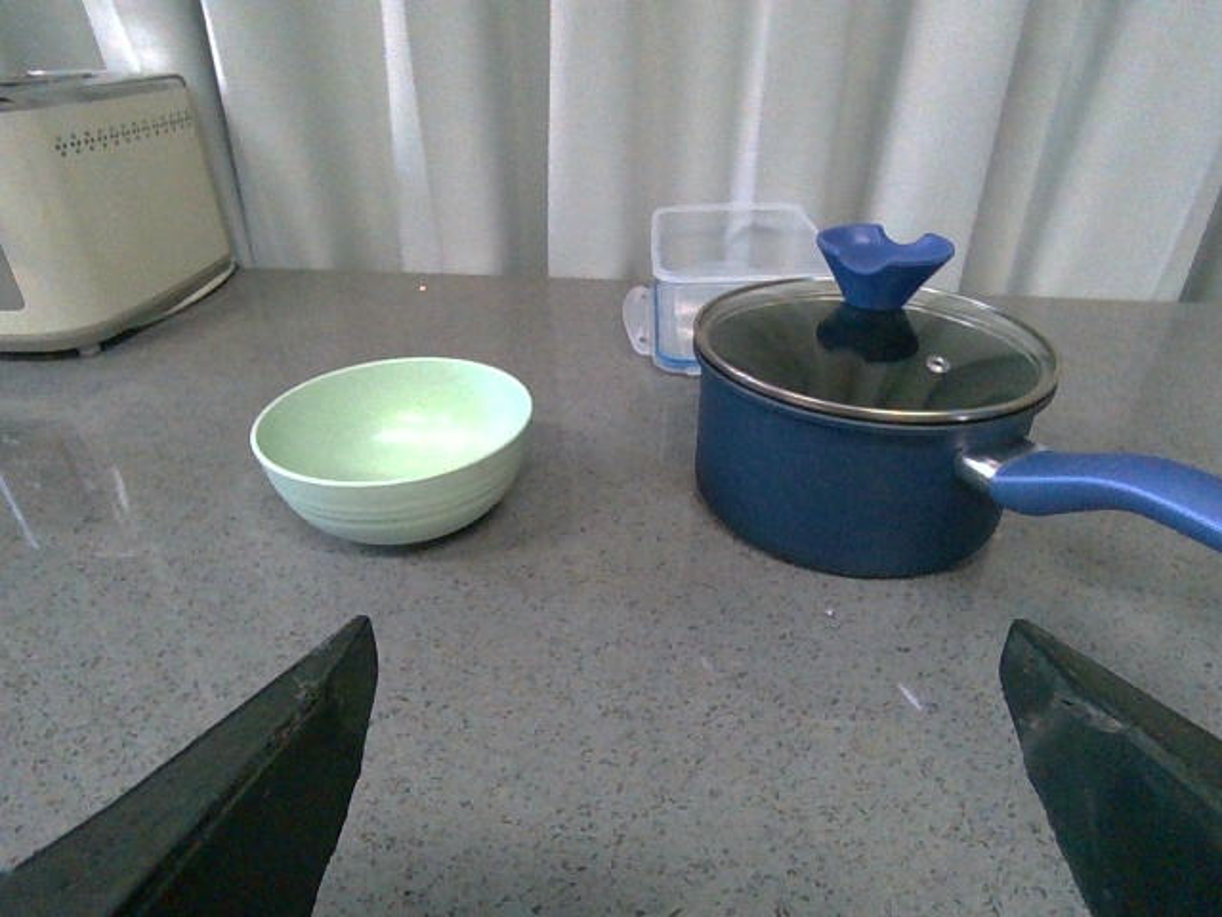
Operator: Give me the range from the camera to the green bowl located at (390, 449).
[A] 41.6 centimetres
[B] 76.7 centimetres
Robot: A
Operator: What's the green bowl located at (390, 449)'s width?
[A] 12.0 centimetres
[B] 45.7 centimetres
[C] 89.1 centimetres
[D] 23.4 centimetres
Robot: A
